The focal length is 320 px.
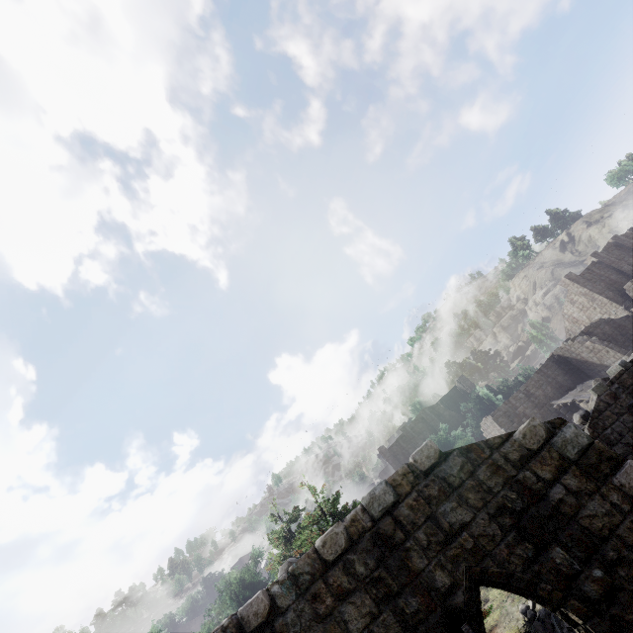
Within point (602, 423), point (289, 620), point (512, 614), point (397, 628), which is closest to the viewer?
point (397, 628)

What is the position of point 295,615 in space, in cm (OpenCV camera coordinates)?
(-37, 518, 548)

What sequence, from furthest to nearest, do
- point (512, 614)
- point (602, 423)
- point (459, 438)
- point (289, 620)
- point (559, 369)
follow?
point (459, 438)
point (559, 369)
point (512, 614)
point (602, 423)
point (289, 620)

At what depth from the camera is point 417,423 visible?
52.1 meters

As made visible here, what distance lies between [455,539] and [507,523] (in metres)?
0.95

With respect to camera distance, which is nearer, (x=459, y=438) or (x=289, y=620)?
(x=289, y=620)

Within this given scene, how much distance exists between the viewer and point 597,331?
3312 centimetres

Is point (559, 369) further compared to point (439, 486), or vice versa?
point (559, 369)

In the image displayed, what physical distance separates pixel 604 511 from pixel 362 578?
426 cm

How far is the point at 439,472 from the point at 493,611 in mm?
19969

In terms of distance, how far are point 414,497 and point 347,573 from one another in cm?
178

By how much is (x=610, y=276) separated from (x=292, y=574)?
155ft

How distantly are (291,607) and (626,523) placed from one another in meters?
5.81

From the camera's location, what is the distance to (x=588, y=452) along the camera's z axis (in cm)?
582

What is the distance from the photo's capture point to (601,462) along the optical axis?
224 inches

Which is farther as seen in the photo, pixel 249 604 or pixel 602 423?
pixel 602 423

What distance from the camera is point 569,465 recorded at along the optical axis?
227 inches

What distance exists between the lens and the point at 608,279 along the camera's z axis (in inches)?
1437

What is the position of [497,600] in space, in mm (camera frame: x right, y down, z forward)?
(11101, 17393, 19359)

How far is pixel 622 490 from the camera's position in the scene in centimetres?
542

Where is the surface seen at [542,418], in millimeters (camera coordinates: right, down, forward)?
(20976, 9501, 29375)

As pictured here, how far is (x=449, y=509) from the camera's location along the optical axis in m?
5.80

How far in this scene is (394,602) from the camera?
529 centimetres
